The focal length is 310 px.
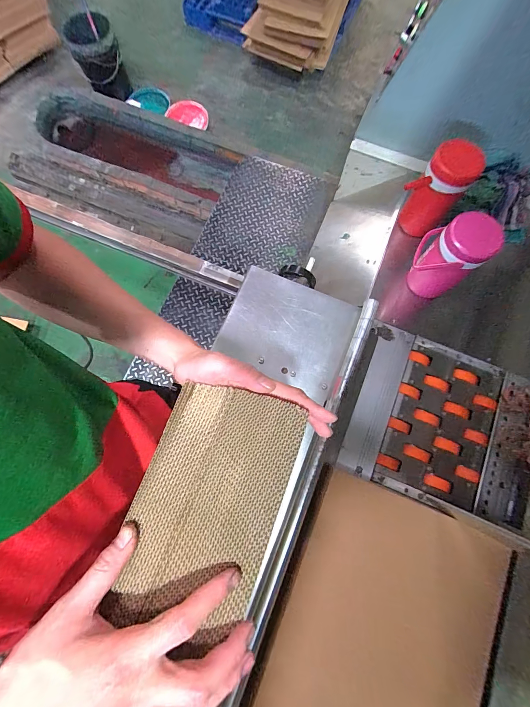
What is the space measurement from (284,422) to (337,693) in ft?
2.856

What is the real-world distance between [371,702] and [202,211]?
216.7 centimetres

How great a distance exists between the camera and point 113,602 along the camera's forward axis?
0.258 metres

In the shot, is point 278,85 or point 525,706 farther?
point 278,85

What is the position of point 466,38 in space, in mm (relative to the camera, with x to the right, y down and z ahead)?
(481, -752, 742)

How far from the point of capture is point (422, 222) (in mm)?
941

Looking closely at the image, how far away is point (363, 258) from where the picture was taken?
99.2 cm

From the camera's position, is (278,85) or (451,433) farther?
(278,85)

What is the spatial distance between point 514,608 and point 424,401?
46.6 cm

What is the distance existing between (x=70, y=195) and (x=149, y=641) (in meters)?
2.517

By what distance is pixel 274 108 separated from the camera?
2312mm

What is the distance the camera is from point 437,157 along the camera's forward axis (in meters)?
0.747

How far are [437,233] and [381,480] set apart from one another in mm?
630

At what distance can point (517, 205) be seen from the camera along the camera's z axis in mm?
949

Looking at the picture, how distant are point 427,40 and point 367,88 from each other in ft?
5.486

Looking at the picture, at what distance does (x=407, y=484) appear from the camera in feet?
2.575

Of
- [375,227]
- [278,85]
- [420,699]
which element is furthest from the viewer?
[278,85]

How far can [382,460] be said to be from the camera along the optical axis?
80.0 centimetres

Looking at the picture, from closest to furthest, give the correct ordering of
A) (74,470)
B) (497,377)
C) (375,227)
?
1. (74,470)
2. (497,377)
3. (375,227)

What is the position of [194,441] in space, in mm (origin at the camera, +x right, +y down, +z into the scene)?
(-66, 82, 291)

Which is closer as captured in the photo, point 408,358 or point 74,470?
point 74,470

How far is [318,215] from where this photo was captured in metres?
1.679

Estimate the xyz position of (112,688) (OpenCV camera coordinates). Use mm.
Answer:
(-102, 225, 208)
